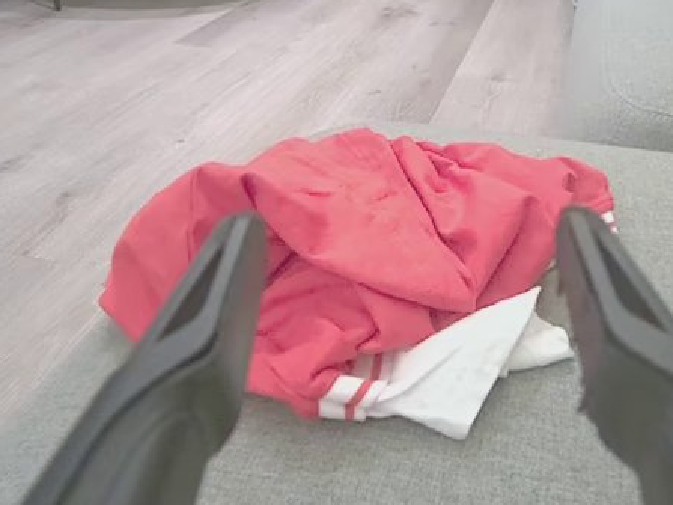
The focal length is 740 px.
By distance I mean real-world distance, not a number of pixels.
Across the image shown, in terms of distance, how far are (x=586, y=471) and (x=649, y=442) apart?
220 mm

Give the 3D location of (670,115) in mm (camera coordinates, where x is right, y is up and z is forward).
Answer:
(325, 132, 676)

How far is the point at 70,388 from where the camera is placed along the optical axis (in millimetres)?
349

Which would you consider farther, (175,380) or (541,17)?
(541,17)

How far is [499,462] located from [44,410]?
0.198 m

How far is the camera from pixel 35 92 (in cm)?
159.9

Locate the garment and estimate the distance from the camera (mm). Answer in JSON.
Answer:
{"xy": [362, 260], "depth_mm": 316}

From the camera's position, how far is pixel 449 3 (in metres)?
2.267

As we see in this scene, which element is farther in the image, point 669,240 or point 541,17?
point 541,17

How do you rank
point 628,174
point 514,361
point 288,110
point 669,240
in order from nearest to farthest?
1. point 514,361
2. point 669,240
3. point 628,174
4. point 288,110

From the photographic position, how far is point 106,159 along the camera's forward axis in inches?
52.83

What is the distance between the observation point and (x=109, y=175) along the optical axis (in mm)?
1293

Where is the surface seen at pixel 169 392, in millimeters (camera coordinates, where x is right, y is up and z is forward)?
(-17, -14, 78)

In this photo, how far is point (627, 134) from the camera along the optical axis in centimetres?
69.6

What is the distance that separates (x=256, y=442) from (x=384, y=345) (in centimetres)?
6.2

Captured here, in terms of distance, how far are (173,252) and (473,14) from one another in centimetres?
201.6

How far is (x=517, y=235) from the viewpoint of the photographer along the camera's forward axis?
340 mm

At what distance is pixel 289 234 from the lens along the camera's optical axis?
1.028 feet
